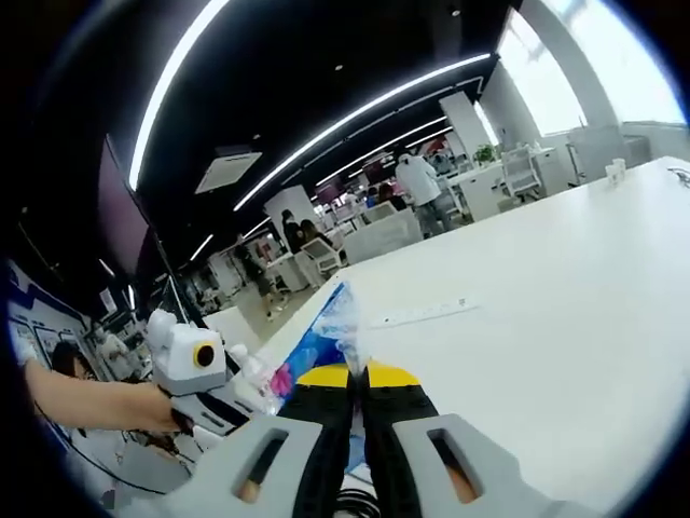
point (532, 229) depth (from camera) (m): 0.57
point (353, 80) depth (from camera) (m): 2.64
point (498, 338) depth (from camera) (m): 0.32
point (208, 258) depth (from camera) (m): 4.70
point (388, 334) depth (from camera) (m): 0.51
